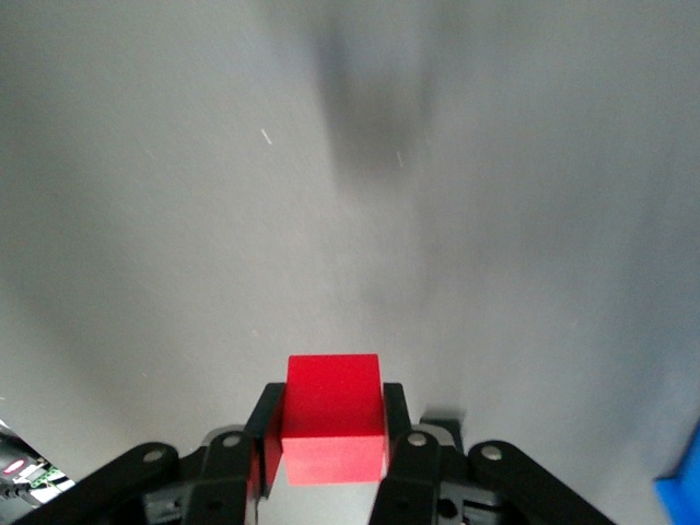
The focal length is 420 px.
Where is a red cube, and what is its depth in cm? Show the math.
Pixel: (334, 404)
Opposite edges: (331, 356), (334, 482)
Span in the image = √((334 - 331)² + (482 - 356)²) = 126 px
True span ≈ 4.4 cm
Depth = focal length × true span / span in the image = 420 × 4.4 / 126 = 14.7 cm
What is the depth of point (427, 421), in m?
0.353
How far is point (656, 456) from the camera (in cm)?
38.9
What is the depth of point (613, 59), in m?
0.191
